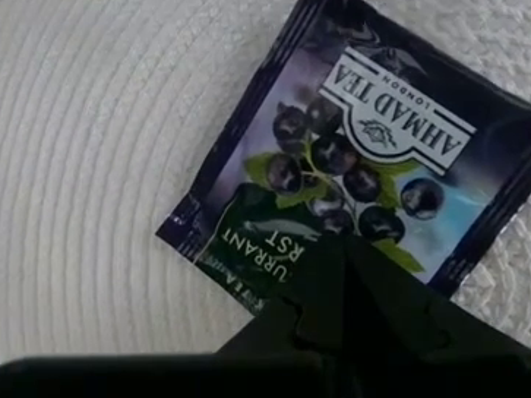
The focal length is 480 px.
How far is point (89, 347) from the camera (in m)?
0.119
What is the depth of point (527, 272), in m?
0.093
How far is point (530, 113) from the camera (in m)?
0.088
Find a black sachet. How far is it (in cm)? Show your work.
Position in the image: (367, 158)
Opposite edges: (235, 109), (479, 259)
Apparent span = √((479 − 235)² + (259 − 109)²) = 286 px
Physical span ≈ 5.9 cm
Distance from the camera = focal length × physical span / apparent span = 480 × 5.9 / 286 = 9.9 cm
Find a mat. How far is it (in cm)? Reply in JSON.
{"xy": [46, 128], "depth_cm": 12.8}
